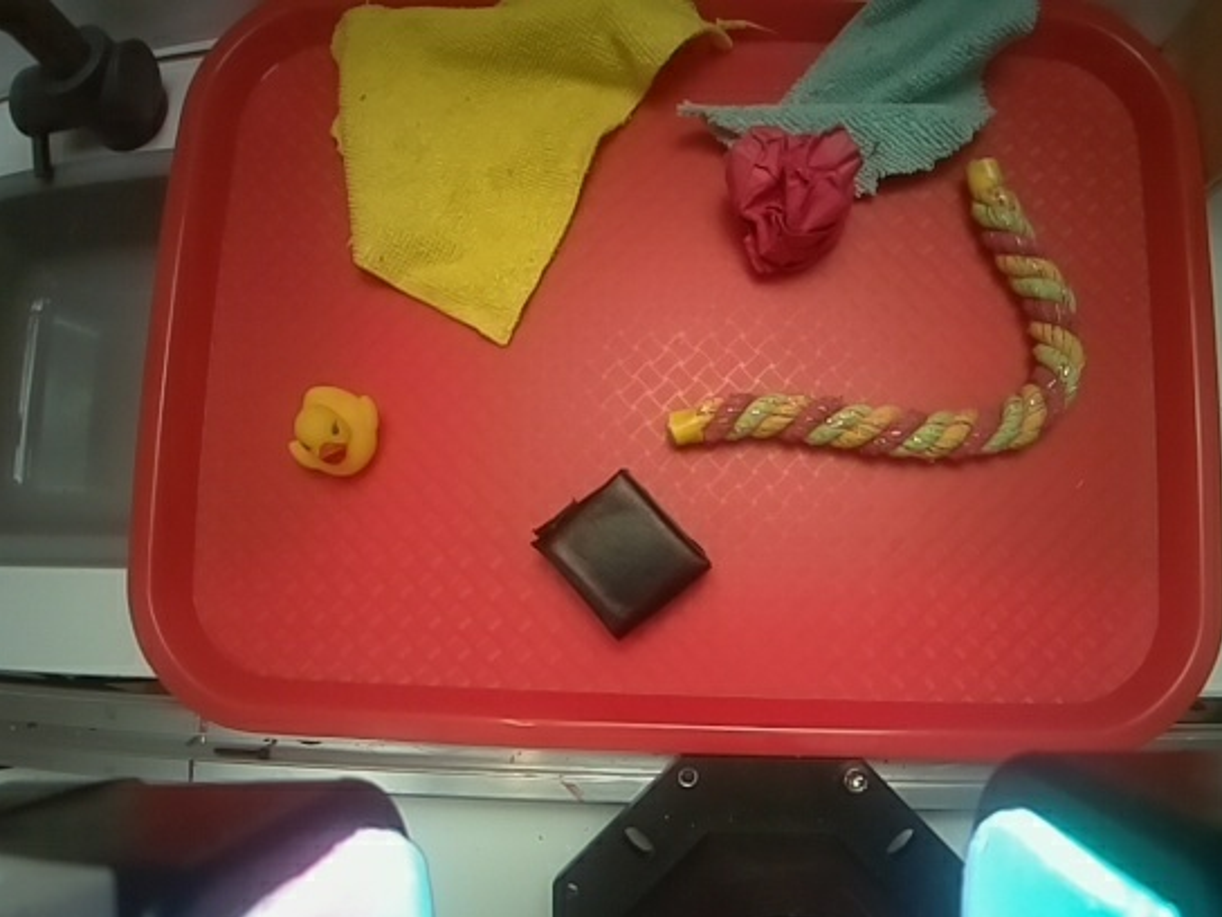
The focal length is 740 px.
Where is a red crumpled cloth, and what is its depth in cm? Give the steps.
Position in the image: (787, 198)
Edges: (794, 135), (794, 273)
Size in pixels = 273 - 135 = 138 px
True size ~ 4.9 cm
Depth = focal length * true size / size in pixels = 740 * 4.9 / 138 = 26.3 cm
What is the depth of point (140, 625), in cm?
27.1
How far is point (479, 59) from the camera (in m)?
0.286
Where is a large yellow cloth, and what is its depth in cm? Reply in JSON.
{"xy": [495, 135], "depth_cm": 28.9}
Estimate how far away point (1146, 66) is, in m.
0.281
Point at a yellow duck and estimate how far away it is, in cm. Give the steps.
Position in the image: (335, 432)
Edges: (294, 420), (379, 444)
Size in pixels = sqrt((379 - 294)**2 + (444 - 420)**2) = 88 px
True size ~ 3.0 cm
Depth = focal length * true size / size in pixels = 740 * 3.0 / 88 = 25.2 cm
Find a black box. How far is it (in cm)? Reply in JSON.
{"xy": [623, 551], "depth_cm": 26.1}
